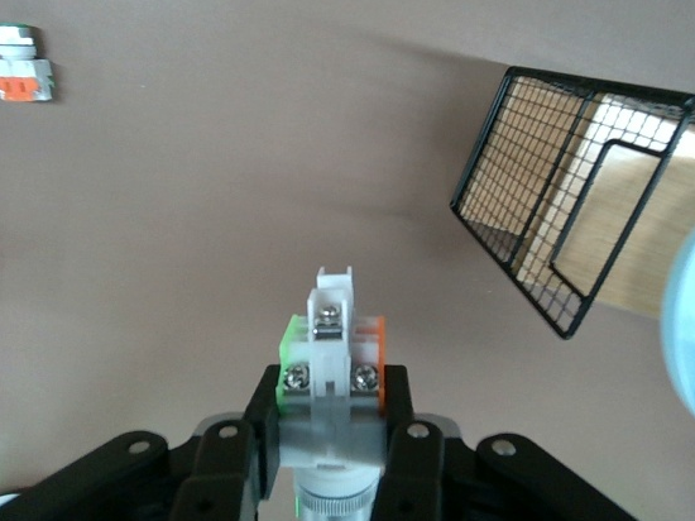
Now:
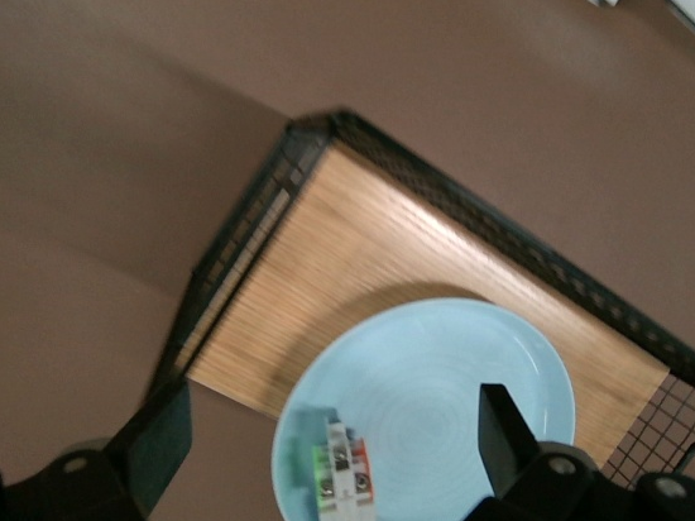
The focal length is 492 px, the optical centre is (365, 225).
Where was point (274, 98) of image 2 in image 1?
[493, 51]
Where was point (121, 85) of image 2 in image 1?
[376, 74]
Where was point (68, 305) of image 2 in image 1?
[366, 248]
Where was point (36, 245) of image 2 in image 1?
[336, 211]
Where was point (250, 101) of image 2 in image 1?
[475, 59]
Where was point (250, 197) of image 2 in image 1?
[488, 138]
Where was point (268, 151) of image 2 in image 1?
[494, 96]
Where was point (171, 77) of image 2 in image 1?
[411, 57]
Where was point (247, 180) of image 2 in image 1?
[480, 124]
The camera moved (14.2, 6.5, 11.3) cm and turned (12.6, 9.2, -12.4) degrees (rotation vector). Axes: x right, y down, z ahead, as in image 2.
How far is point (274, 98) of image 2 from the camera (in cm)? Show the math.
In image 1: (493, 51)
Lens distortion: small
Corrected for the turn = (493, 51) rotated by (-12.6, -9.2, 12.4) degrees = (428, 189)
Parallax in x = 428 - 274 = 154 px
Pixels from centre = 428 - 365 = 63 px
Depth = (focal length * move right - pixels from centre * move ahead) / parallax = (492 * 14.2 - 63 * 11.3) / 154 = (6986.4 - 711.9) / 154 = 6274.5 / 154 = 40.7 cm
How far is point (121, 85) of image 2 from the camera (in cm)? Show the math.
In image 1: (376, 74)
Lens distortion: small
Corrected for the turn = (376, 74) rotated by (-12.6, -9.2, 12.4) degrees = (318, 183)
Parallax in x = 318 - 121 = 197 px
Pixels from centre = 318 - 365 = -47 px
Depth = (focal length * move right - pixels from centre * move ahead) / parallax = (492 * 14.2 - (-47) * 11.3) / 197 = (6986.4 - (-531.1)) / 197 = 7517.5 / 197 = 38.2 cm
